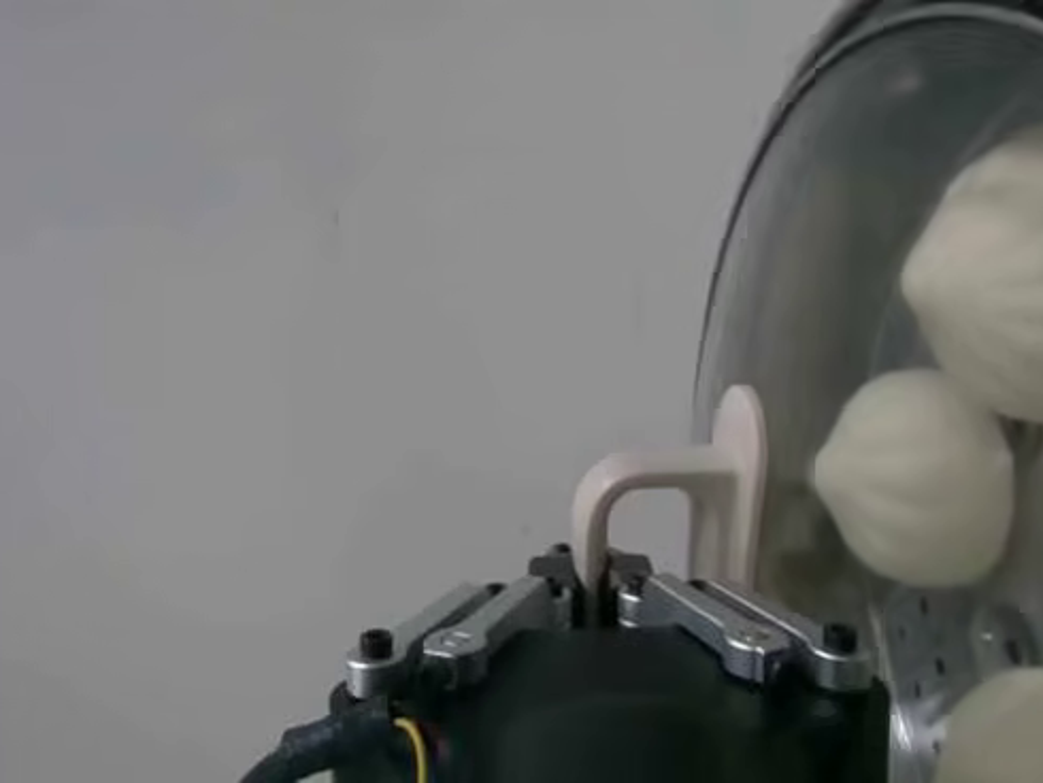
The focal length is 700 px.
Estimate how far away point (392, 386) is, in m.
0.511
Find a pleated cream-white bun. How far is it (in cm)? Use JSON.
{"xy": [914, 458], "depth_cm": 23.0}
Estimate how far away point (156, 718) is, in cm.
52.8
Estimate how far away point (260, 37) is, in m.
0.487
